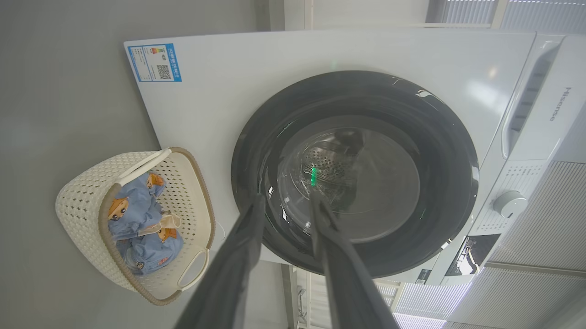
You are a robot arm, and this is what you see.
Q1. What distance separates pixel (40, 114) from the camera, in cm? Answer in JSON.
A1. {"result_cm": 30.8}

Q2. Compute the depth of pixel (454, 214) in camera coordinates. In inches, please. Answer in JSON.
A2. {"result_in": 15.9}

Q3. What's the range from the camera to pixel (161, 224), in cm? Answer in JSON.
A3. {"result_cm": 45.2}

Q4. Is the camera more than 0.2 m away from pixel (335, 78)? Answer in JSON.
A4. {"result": true}

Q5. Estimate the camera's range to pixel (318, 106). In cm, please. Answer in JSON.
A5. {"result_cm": 36.2}

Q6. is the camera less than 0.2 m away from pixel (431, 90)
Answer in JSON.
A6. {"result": false}

